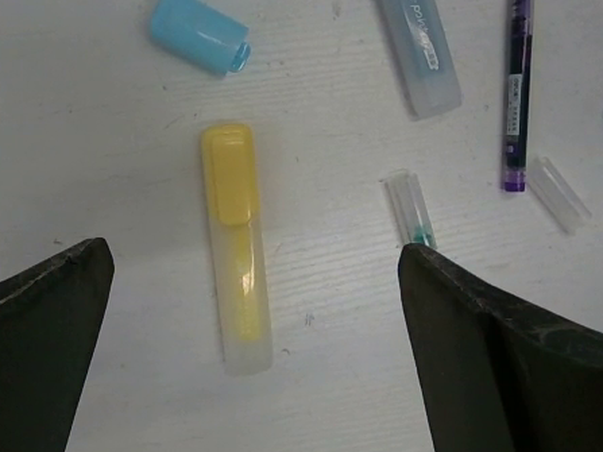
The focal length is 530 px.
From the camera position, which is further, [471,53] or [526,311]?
[471,53]

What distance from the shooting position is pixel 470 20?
0.844ft

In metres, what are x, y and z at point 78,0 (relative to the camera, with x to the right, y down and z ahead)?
(-0.100, -0.101, 0.226)

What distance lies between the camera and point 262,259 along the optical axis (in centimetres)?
25.7

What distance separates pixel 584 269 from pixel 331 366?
0.475 ft

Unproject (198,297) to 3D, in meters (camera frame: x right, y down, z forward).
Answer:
(-0.050, 0.034, 0.257)

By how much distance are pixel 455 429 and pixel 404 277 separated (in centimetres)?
4.7

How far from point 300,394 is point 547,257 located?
14.7 cm

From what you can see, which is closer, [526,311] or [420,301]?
[526,311]

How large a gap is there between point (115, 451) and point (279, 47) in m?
0.213

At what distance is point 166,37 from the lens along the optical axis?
221 millimetres

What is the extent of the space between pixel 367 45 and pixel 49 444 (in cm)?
21.1

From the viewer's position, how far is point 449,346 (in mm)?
109

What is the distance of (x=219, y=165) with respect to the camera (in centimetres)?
23.5

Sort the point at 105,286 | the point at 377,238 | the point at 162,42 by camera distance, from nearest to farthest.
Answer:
1. the point at 105,286
2. the point at 162,42
3. the point at 377,238

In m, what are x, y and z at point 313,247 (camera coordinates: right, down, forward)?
(0.006, 0.010, 0.263)

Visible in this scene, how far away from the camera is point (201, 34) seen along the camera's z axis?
0.726 ft

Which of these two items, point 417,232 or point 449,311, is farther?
point 417,232

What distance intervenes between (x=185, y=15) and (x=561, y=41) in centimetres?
18.7

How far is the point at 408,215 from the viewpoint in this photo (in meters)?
0.268

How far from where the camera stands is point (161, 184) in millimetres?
245

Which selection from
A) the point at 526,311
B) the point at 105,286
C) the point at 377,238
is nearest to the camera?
the point at 526,311

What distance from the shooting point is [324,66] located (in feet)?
0.817
